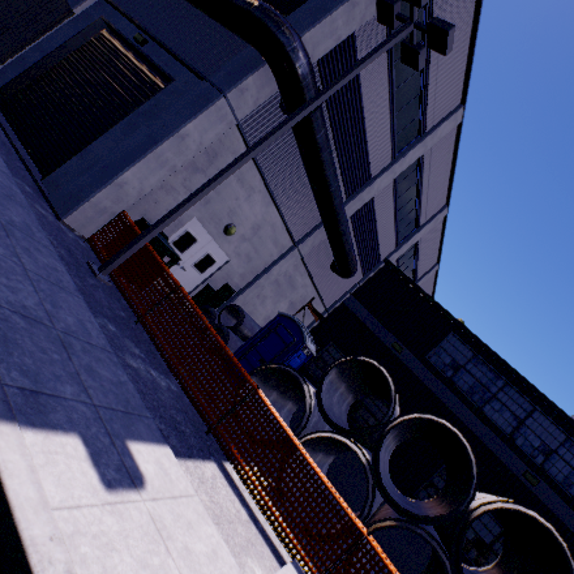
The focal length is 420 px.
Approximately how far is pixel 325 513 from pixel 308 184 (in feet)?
37.6

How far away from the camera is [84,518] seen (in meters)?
3.45

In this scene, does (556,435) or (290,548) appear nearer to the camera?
(290,548)

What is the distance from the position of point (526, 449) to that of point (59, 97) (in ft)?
62.8

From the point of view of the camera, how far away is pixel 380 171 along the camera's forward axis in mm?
18016

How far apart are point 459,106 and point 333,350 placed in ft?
40.4

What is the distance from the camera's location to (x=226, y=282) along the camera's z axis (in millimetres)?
16471

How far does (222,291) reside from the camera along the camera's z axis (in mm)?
16407

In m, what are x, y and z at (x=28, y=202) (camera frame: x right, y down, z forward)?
(-5.52, -1.81, 9.08)

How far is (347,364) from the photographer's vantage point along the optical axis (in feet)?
37.4

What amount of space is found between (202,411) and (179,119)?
7.13 metres

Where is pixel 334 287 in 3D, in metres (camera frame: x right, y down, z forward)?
(2.71, 0.00, 23.38)

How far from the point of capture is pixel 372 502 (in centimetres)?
835

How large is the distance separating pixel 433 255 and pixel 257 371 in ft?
77.5

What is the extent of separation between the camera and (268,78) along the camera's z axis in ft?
36.0

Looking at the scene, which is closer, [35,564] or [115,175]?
[35,564]

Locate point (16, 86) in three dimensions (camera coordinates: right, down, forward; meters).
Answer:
(-8.78, -6.54, 13.74)

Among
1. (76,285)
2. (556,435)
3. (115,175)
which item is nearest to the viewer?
(76,285)

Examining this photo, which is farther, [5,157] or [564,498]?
[564,498]

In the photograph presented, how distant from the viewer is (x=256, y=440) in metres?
7.65

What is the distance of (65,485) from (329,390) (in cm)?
897

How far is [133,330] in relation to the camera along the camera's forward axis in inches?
347

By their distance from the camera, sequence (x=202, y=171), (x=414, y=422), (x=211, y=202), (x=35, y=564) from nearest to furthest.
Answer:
(x=35, y=564) → (x=414, y=422) → (x=202, y=171) → (x=211, y=202)
